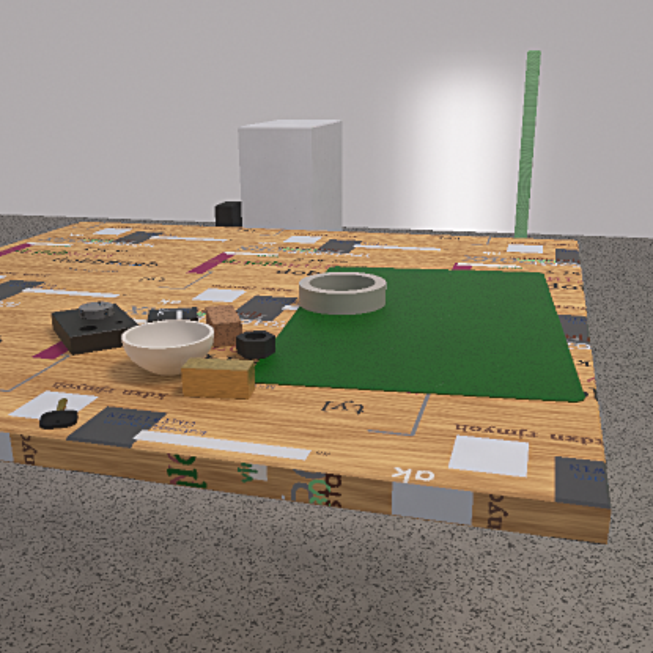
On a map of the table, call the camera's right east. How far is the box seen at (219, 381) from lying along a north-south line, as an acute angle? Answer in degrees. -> 81°.
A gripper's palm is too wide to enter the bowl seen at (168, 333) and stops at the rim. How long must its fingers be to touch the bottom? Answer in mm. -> 26 mm.
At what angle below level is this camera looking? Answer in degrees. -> 18°.
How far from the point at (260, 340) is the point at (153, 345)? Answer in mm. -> 100 mm.
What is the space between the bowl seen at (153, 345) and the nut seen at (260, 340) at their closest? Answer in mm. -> 29 mm.
